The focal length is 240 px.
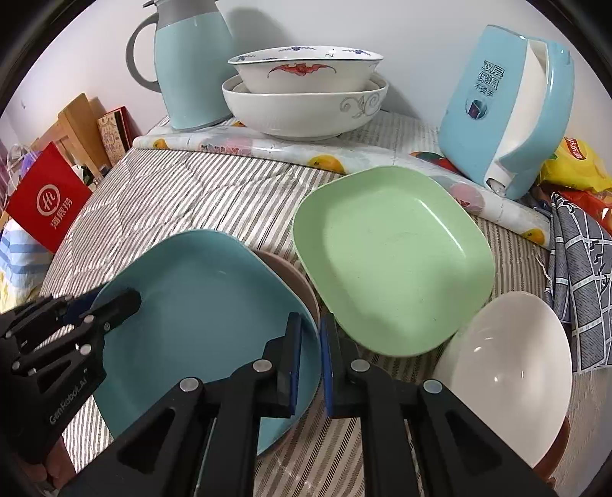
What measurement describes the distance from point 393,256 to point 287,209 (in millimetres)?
101

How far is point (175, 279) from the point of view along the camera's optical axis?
0.502 feet

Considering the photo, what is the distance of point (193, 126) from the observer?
282mm

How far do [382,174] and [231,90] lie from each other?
206 mm

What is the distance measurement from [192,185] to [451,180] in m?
0.273

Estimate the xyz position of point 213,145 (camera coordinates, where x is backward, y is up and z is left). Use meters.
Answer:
(-0.240, 0.137, 0.116)

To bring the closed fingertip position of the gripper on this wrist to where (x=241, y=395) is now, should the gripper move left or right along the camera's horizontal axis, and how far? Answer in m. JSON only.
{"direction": "left", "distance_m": 0.022}

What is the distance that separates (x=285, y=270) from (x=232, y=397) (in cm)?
8.9

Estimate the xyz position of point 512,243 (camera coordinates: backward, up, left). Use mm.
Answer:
(-186, 18, -219)

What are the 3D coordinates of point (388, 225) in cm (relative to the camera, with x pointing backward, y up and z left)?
(-19.8, 3.1, -6.9)

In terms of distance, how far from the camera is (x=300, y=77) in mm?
168

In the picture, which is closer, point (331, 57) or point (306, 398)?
point (306, 398)

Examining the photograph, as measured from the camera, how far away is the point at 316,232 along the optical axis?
0.602 feet

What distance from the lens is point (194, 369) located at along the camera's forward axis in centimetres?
13.0

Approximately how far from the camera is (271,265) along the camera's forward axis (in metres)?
0.145

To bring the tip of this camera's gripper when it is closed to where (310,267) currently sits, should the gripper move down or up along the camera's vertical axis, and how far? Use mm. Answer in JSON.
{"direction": "up", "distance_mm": 32}

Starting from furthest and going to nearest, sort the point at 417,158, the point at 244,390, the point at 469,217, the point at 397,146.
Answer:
the point at 397,146
the point at 417,158
the point at 469,217
the point at 244,390

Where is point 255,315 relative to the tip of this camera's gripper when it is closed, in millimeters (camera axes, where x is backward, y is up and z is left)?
(-12, 2, 35)

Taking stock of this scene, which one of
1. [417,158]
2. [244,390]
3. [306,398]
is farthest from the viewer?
[417,158]

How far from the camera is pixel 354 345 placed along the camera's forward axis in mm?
94

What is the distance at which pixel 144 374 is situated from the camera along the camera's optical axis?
0.394 ft

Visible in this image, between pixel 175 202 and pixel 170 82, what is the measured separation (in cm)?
19.6

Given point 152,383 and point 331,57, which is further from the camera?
point 331,57

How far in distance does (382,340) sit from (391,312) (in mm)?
26

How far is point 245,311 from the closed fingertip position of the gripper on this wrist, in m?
0.045

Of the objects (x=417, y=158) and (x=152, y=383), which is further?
(x=417, y=158)

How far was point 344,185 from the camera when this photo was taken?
187 millimetres
